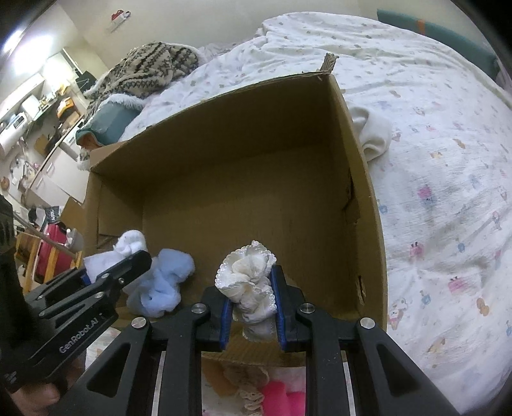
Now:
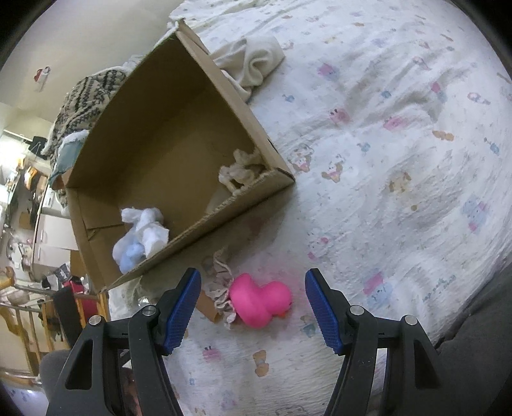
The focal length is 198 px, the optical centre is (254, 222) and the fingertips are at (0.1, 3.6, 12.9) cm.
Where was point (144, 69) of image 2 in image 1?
[265, 91]
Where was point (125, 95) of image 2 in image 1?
[220, 106]
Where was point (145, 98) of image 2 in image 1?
[240, 123]
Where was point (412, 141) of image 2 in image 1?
[462, 310]
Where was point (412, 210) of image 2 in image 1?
[432, 367]
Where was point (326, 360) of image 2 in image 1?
out of view
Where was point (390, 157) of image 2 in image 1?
[441, 323]
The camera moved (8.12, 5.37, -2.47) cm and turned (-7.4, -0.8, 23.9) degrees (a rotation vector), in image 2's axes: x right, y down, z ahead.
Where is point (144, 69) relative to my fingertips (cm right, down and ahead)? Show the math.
Same point in image 1: (265, 91)
Lens distortion: too large to triangulate
Depth by eye: about 13.5 cm
Right of the camera: about -11.5 cm
Down from the camera: about -16.0 cm
From the fingertips = (right, down, depth) - fingertips = (-11.5, -16.0, 13.5) - (0.1, 3.6, 12.9) = (-11.6, -19.6, 0.6) cm
If I closed now, would that point be between the fingertips? no
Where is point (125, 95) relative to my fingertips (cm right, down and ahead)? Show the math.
Same point in image 1: (220, 106)
Lens distortion: too large to triangulate
Depth by eye: about 15.1 cm
Right of the camera: about -14.5 cm
Down from the camera: about -14.2 cm
From the fingertips = (right, down, depth) - fingertips = (-14.5, -14.2, 15.1) - (0.1, 3.6, 12.9) = (-14.6, -17.8, 2.2) cm
If I closed now, would that point be between the fingertips? no
